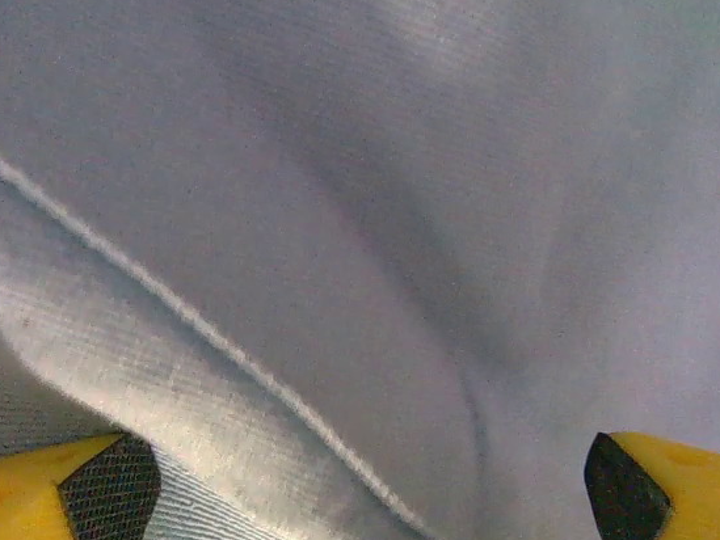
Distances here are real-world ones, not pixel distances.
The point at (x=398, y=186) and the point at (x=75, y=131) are 58 mm apart.
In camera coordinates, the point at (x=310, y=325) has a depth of 99 mm.
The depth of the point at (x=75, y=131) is 77 mm.
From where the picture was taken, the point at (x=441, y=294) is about 116 mm away.
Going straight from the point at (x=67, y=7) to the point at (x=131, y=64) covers 11 mm.
